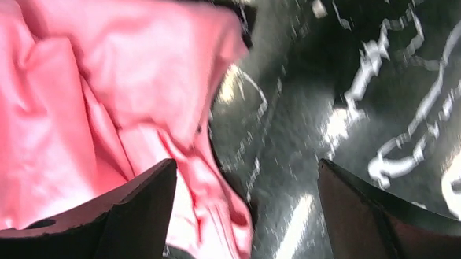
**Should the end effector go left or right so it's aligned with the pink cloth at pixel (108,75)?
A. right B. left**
B

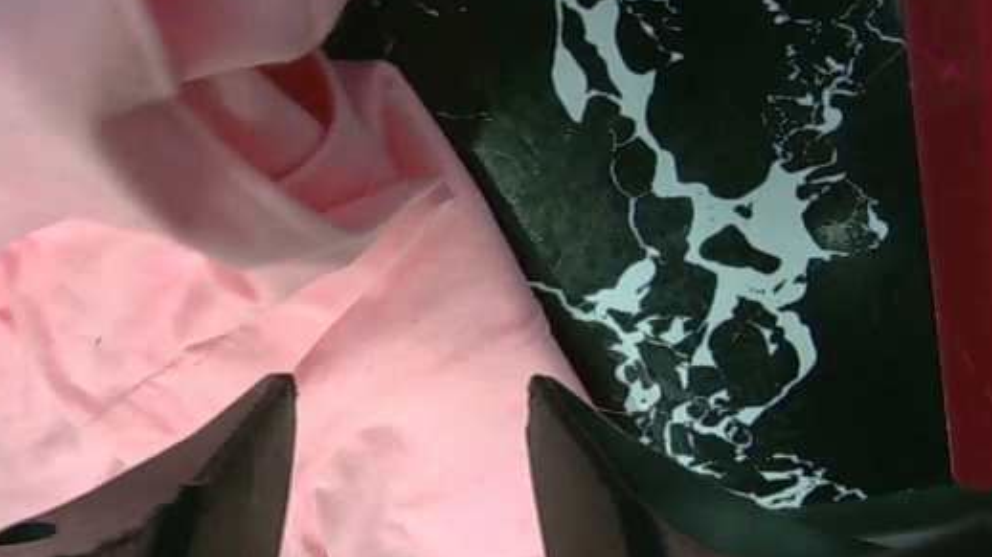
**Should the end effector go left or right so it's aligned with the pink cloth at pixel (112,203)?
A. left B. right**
A

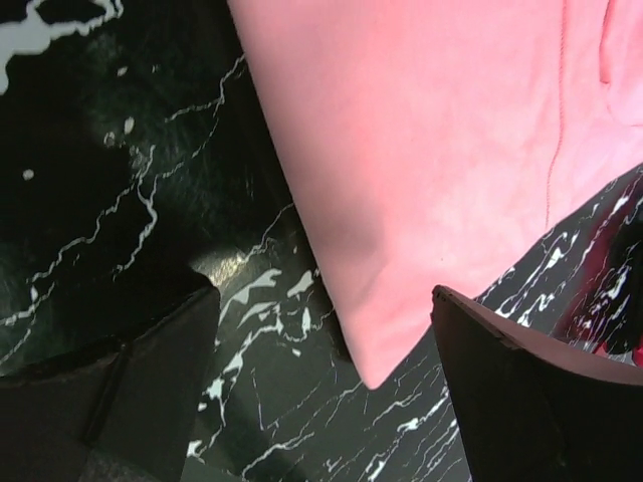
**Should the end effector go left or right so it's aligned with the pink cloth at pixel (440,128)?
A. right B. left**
A

